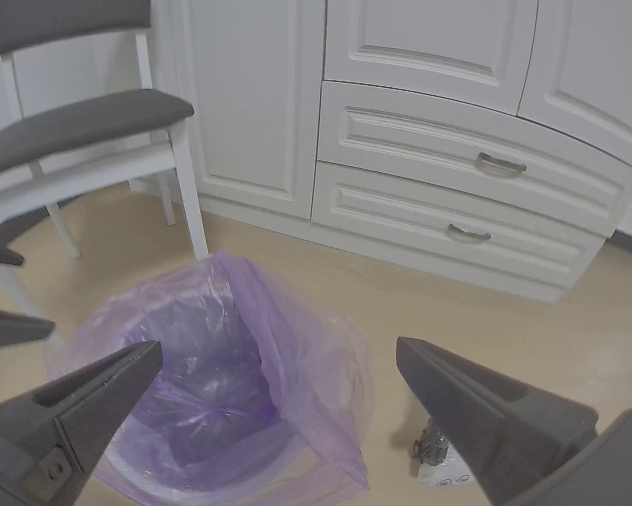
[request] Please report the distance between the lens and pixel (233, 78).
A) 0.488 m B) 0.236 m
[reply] A) 0.488 m
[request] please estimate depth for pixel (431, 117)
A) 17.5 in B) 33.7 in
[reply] A) 17.5 in
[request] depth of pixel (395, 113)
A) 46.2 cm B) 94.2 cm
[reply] A) 46.2 cm
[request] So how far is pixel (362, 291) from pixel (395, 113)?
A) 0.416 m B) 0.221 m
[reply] A) 0.416 m
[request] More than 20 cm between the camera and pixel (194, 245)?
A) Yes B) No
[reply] A) Yes
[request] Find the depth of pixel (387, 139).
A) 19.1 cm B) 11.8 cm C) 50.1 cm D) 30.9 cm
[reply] C) 50.1 cm
